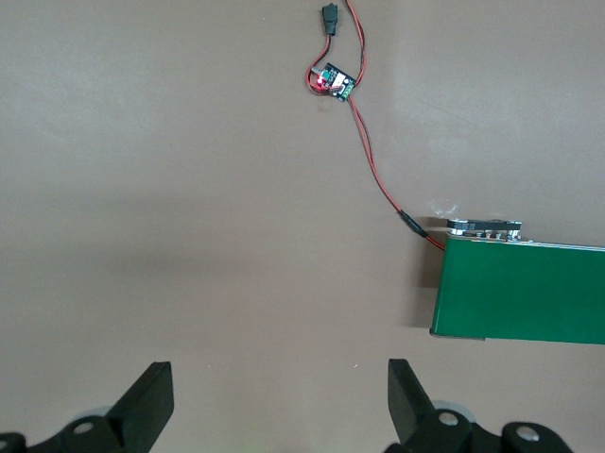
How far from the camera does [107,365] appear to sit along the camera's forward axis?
2.029 ft

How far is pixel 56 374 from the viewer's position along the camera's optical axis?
24.36 inches

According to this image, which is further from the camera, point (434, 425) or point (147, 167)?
point (147, 167)

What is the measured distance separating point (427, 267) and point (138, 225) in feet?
1.525

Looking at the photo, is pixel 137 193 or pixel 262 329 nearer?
pixel 137 193

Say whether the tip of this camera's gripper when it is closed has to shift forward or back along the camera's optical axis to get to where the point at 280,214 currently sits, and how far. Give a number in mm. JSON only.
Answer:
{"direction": "forward", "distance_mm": 407}

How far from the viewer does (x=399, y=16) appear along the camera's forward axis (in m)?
0.513

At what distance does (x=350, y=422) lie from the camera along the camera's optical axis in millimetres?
654

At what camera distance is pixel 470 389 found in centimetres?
64.6

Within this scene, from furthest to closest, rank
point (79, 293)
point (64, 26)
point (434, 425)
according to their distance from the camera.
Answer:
point (79, 293), point (64, 26), point (434, 425)

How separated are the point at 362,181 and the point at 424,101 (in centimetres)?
14.8

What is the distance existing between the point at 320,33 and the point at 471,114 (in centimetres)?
25.1

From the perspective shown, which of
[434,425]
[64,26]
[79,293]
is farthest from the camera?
[79,293]

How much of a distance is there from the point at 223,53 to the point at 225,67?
1.9 cm

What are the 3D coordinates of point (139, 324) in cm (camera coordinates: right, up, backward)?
(-27.5, -15.5, -60.4)

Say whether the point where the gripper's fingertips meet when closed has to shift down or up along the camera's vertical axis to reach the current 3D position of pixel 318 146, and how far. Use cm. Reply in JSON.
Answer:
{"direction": "up", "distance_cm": 18.8}

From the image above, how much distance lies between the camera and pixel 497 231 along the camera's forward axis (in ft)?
1.772

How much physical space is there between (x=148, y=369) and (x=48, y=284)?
56.5 cm

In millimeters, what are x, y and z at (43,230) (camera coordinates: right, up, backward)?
(-409, 0, -566)

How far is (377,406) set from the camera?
0.649m

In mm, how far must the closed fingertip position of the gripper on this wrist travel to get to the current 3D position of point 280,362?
491

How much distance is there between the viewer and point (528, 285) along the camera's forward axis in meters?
0.531

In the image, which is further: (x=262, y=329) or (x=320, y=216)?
(x=262, y=329)

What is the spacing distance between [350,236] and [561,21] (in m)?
0.432

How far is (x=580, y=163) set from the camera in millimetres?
565

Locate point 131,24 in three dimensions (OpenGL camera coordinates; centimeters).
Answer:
(-24.2, 28.9, -50.7)

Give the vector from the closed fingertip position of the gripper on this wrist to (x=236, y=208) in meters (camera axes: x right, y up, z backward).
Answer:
(-0.096, 0.097, -0.403)
